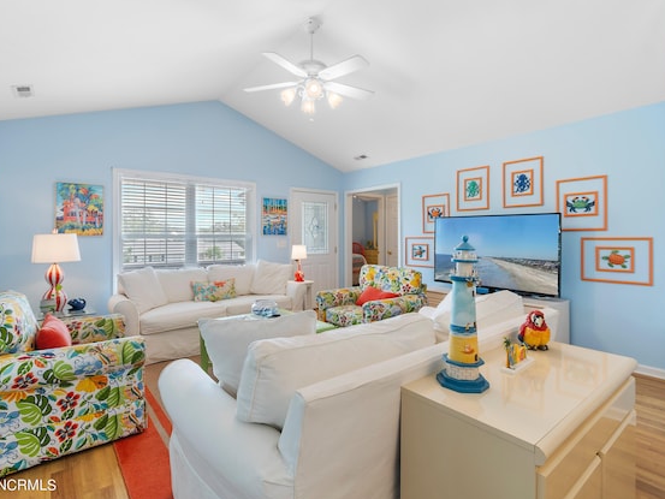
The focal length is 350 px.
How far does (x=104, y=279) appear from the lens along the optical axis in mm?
4186

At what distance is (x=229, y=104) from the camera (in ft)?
16.7

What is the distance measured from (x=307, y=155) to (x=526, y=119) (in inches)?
131

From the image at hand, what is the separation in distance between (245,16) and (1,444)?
320cm

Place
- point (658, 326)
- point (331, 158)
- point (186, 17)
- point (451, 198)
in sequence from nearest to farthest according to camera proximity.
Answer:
point (186, 17)
point (658, 326)
point (451, 198)
point (331, 158)

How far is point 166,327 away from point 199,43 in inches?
104

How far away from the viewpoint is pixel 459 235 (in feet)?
14.1

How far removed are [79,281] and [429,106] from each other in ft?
14.5

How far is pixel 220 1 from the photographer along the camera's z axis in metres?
2.55

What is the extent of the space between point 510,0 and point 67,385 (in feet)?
12.3

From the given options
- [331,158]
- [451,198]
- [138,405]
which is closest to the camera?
[138,405]

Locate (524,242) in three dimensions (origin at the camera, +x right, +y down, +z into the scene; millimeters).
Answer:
(1999, -73, 3669)

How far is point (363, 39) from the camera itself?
10.7ft

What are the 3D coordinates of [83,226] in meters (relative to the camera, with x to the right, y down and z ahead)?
(-2.84, -0.26, 4.05)

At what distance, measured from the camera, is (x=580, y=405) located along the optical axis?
3.43ft

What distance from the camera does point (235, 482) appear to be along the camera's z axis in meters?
1.04

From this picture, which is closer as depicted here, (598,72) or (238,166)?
(598,72)

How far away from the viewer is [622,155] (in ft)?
10.7

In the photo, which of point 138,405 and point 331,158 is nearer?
point 138,405

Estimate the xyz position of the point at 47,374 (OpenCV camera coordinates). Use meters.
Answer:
(-1.49, 0.65, 1.84)

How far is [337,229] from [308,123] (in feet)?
6.44

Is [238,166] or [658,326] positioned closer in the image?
[658,326]

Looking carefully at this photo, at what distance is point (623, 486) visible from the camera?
1.33 m
